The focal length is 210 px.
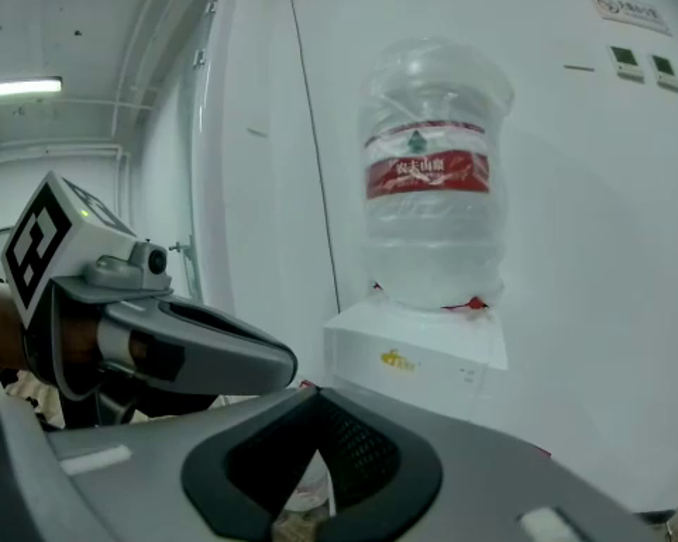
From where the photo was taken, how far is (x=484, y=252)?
0.28 meters

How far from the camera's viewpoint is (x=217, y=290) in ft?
2.07

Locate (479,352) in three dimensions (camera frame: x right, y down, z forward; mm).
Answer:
(194, 107, 253)

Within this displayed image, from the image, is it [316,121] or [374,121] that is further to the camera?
[316,121]

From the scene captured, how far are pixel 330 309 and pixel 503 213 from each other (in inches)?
21.43

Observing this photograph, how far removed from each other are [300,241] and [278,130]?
44.9 centimetres

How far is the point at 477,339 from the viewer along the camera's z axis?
282 millimetres

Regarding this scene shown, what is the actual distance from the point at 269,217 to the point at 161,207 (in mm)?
1655

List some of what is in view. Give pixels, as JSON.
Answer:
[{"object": "small white wall sign", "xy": [633, 7]}, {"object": "big clear plastic water bottle", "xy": [433, 196]}, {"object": "white box-shaped water dispenser", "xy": [416, 354]}]

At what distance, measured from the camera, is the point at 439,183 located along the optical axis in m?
0.26

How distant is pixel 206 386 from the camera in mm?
78

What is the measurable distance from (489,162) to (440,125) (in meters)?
0.09

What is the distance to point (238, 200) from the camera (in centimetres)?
67.0

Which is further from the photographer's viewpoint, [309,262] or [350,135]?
[309,262]

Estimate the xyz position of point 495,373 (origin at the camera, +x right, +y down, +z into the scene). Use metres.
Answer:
(0.200, 0.125, 0.222)

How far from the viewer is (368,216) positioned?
0.35m

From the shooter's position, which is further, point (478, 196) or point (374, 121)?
point (374, 121)

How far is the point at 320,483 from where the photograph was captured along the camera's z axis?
50.4 cm
